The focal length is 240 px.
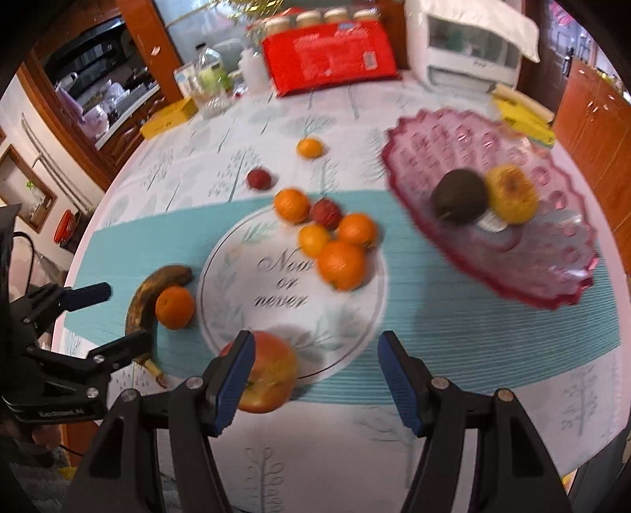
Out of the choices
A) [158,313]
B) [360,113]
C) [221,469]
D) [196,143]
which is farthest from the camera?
[196,143]

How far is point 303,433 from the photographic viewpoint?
0.173 metres

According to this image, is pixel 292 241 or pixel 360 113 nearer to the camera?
pixel 292 241

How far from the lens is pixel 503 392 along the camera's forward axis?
0.199ft

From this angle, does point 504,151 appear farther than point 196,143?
No

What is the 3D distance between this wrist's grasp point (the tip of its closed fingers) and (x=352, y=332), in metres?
0.084

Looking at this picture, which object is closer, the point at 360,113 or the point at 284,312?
the point at 284,312

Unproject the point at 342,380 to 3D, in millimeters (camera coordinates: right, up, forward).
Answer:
(22, -92, 189)

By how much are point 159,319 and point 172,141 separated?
1.571 ft

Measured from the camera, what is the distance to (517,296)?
0.125 m

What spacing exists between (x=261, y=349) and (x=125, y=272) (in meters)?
0.292

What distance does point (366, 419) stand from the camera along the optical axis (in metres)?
0.170

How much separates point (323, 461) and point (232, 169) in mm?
391

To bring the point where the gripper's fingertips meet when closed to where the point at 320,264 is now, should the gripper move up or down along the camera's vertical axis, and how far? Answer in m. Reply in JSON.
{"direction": "up", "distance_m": 0.042}

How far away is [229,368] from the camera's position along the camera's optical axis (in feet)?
0.279

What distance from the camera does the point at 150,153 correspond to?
0.459 meters

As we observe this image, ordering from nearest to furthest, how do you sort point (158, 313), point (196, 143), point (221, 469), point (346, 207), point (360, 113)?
1. point (221, 469)
2. point (158, 313)
3. point (346, 207)
4. point (360, 113)
5. point (196, 143)

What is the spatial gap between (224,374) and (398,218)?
23.1 cm

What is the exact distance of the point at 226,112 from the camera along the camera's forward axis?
0.456m

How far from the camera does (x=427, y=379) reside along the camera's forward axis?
77mm

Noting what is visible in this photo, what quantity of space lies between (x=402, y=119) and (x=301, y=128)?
195 mm

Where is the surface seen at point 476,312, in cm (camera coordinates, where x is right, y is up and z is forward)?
(15.2, -3.9, 19.0)

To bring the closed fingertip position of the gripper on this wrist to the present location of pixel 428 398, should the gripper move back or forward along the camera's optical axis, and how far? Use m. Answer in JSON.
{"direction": "back", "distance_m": 0.061}

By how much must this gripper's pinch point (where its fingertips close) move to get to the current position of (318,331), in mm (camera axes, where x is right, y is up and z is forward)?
(0, -17, 82)

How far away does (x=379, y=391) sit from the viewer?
17.9cm

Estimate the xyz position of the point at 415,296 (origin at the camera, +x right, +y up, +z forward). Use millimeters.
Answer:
(92, -23, 209)

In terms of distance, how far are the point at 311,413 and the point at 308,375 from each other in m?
0.035
